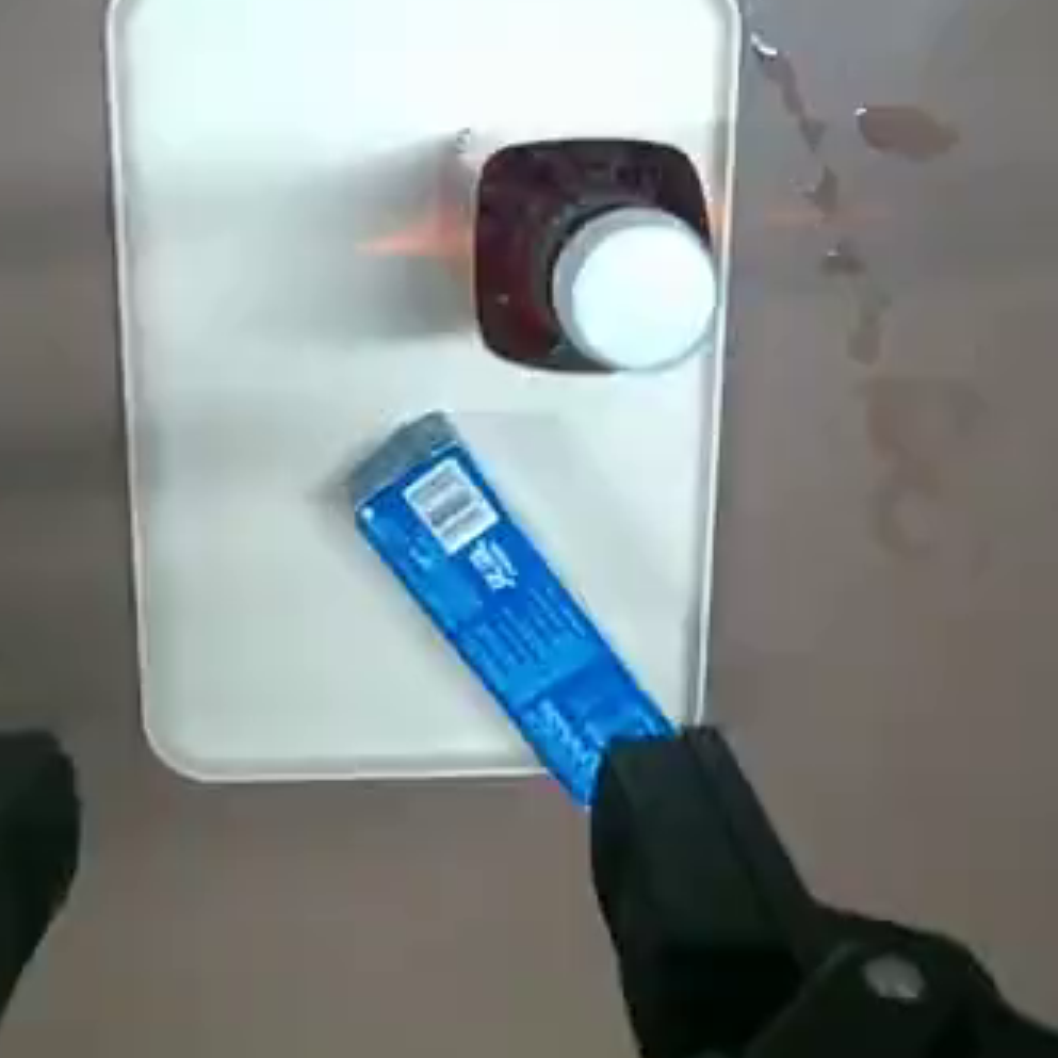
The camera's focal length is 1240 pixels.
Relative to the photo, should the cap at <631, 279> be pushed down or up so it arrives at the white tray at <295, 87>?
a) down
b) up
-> b)
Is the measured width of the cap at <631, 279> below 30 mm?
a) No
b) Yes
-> a)
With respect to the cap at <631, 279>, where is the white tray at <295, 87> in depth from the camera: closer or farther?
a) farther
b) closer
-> a)
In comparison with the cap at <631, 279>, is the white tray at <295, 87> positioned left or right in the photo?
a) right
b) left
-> b)
